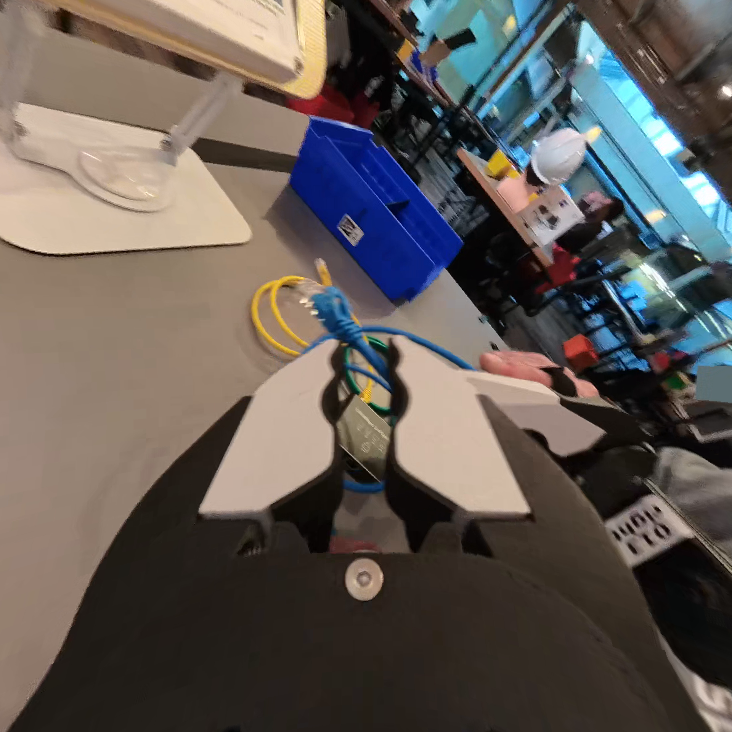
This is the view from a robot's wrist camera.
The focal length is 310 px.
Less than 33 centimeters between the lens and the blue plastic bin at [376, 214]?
No.
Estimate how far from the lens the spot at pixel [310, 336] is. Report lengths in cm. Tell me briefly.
Roughly 37.4 centimeters from the viewpoint.
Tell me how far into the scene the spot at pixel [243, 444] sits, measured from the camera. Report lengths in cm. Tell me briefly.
About 7.7 centimeters.
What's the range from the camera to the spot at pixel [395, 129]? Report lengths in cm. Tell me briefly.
It's about 360.2 centimeters away.
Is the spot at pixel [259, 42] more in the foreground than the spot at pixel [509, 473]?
No.
